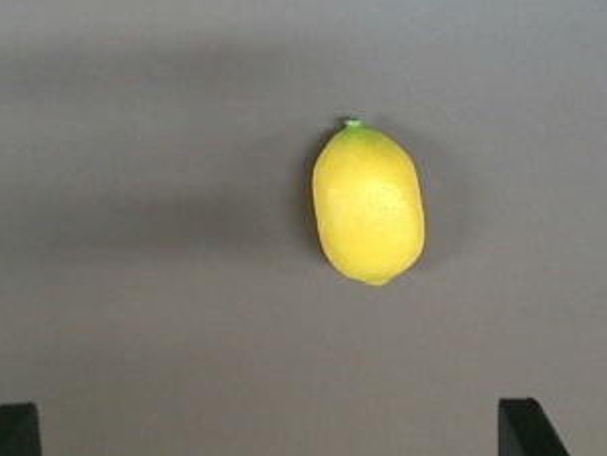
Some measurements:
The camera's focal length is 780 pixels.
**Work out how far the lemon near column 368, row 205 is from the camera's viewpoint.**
410mm

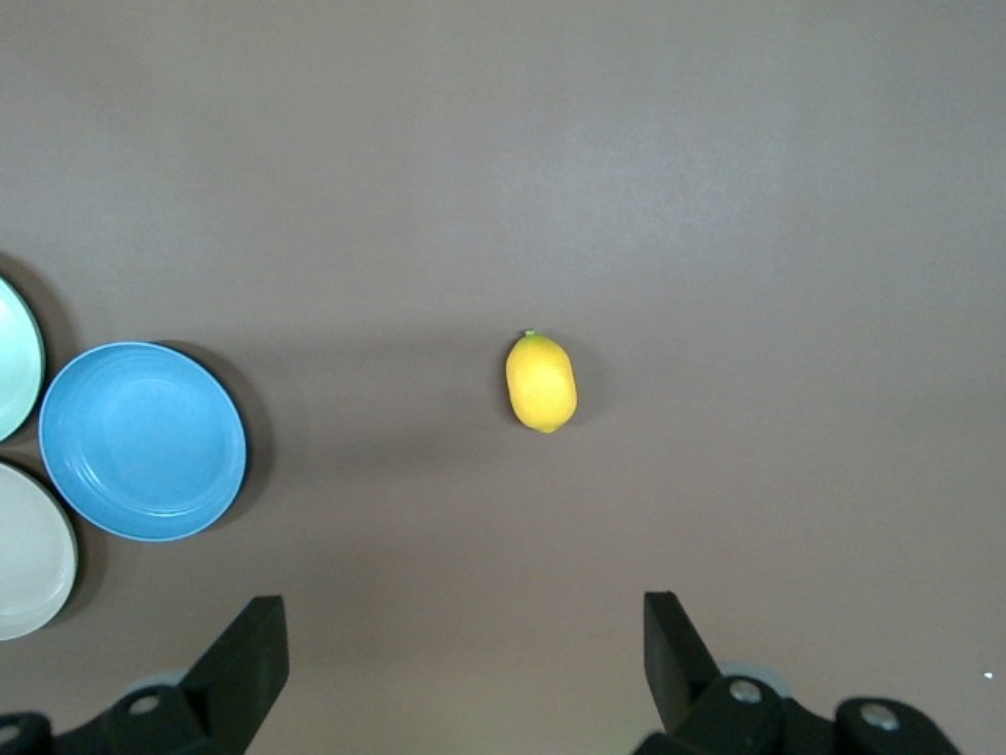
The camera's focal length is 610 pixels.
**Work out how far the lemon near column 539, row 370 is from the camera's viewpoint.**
523mm

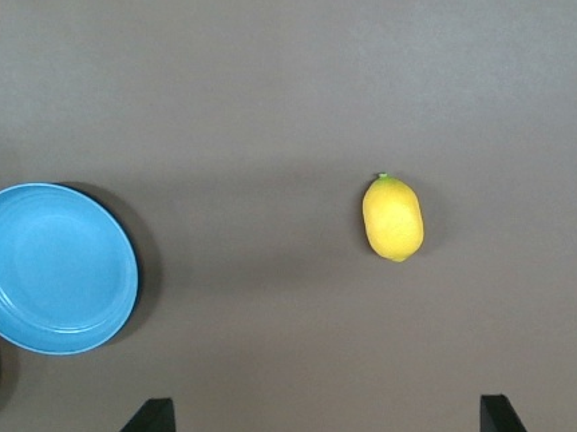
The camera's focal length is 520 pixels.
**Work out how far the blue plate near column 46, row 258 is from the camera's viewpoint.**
584mm

